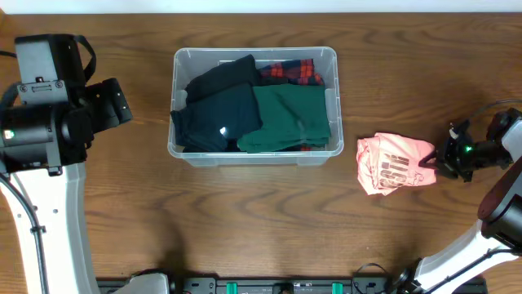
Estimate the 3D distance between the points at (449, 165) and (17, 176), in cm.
78.8
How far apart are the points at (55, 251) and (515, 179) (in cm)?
55.9
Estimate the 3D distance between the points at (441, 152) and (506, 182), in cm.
29.9
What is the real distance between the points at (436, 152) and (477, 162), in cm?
10.4
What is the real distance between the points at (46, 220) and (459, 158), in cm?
77.2
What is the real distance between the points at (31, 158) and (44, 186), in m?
0.029
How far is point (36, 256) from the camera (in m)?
0.358
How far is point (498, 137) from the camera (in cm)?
69.4
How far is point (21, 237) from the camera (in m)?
0.359
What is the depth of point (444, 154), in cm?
80.4
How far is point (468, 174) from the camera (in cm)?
83.0
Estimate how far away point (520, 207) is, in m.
0.492
